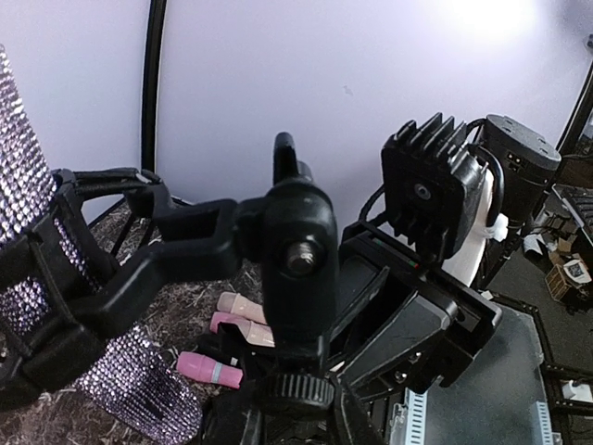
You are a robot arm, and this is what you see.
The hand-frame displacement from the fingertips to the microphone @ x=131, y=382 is 0.058 m left, 0.002 m down and 0.000 m back.
